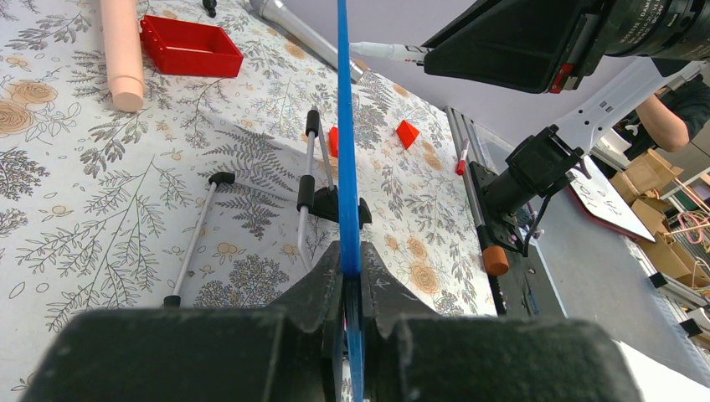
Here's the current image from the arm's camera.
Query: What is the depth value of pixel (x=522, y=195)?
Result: approximately 22.1 inches
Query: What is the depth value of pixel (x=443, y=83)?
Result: approximately 31.6 inches
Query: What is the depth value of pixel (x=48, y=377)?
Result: approximately 1.2 inches
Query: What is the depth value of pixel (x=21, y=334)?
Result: approximately 8.0 inches
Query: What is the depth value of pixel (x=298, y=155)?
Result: approximately 17.3 inches
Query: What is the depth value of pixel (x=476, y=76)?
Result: approximately 9.4 inches
